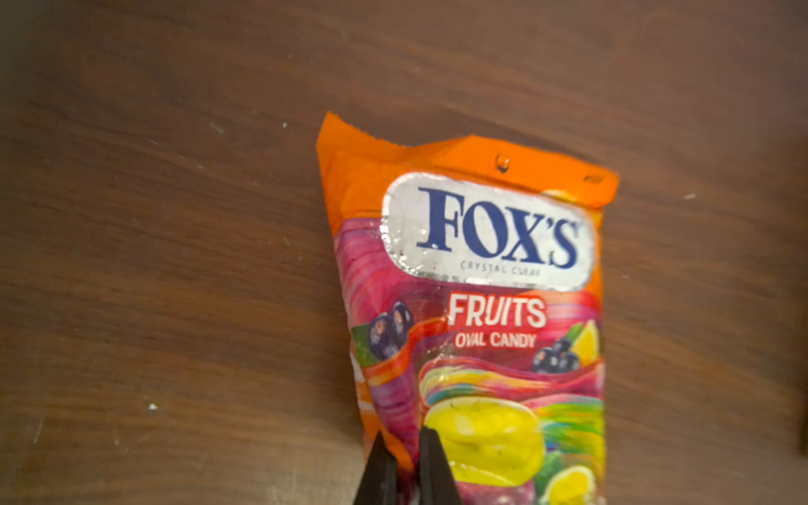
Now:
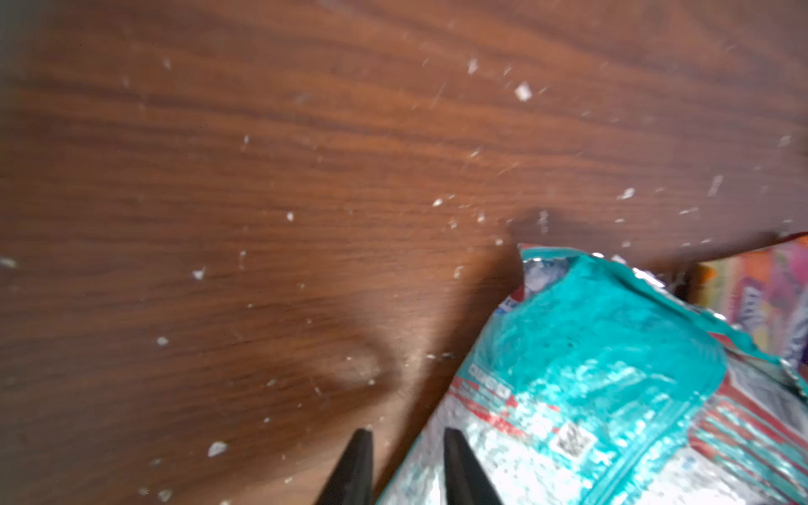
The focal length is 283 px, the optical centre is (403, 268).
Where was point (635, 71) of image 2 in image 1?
out of view
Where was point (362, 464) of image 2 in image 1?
on the gripper
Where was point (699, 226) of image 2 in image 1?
out of view
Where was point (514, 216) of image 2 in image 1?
out of view
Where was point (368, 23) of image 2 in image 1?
out of view
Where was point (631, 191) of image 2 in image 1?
out of view
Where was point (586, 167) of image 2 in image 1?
out of view
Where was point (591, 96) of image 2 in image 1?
out of view
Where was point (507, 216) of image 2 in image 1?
out of view
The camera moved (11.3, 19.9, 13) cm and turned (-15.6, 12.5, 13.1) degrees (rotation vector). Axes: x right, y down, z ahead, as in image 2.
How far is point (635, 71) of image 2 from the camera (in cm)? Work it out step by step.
Match in image 1: out of view, so can't triangulate
Depth ≈ 13.1 cm
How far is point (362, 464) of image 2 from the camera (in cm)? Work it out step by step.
Match in image 1: it moves with the camera, so can't triangulate
Depth ≈ 7.6 cm
